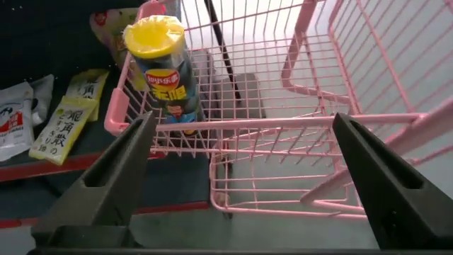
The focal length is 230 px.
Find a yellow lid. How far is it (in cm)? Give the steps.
Pixel: (154, 35)
Opposite edges: (125, 44), (183, 28)
Size in pixels = √((183 − 125)² + (44 − 28)²) = 60 px
True size ≈ 6.7 cm
Depth = focal length × true size / size in pixels = 230 × 6.7 / 60 = 25.7 cm
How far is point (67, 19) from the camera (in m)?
0.58
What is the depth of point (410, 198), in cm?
6.9
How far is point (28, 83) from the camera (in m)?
0.69
